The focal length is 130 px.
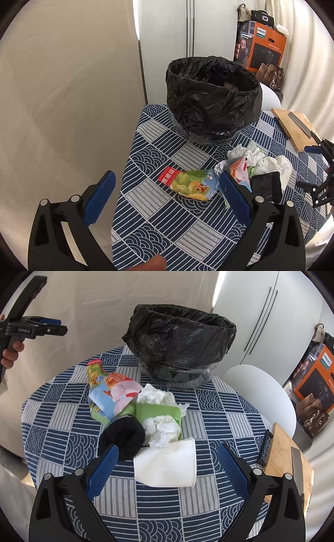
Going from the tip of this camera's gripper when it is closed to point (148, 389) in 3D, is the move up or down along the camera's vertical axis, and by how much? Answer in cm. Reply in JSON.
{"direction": "up", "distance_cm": 7.2}

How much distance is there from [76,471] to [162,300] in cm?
86.0

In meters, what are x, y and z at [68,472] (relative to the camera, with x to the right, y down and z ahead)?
(-0.181, 0.117, 0.164)

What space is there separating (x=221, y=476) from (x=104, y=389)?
276 mm

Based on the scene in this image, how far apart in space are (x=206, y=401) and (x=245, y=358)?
109.9cm

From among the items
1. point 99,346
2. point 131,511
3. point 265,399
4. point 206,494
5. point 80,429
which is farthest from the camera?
point 99,346

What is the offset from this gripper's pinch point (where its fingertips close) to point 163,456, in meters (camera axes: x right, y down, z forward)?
(-0.004, 0.027, 0.037)

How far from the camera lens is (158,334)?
20.6 centimetres

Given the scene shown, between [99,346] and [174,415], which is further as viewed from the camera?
[99,346]

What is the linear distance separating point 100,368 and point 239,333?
125.5cm

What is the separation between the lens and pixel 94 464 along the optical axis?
0.249ft

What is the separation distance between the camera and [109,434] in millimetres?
155

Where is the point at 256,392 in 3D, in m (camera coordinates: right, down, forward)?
(0.361, -0.068, 0.418)

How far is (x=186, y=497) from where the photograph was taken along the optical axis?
18.1 centimetres

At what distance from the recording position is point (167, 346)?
0.678 feet

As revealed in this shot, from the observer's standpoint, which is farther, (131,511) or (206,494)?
(206,494)

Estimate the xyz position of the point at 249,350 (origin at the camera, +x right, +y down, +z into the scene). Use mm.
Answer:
(802, -572, 952)

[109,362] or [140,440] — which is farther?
[109,362]

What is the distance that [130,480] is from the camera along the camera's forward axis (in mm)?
186

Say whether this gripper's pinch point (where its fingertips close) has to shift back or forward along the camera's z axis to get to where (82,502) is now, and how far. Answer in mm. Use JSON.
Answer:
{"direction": "back", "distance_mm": 88}

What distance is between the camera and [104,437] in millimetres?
154

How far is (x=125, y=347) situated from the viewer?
0.420 meters

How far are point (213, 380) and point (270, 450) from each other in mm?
274

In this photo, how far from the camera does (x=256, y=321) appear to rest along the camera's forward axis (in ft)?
2.394

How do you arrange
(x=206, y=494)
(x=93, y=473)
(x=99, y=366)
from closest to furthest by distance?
(x=93, y=473)
(x=206, y=494)
(x=99, y=366)

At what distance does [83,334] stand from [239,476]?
2.179 feet

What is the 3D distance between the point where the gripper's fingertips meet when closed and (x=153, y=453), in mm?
49
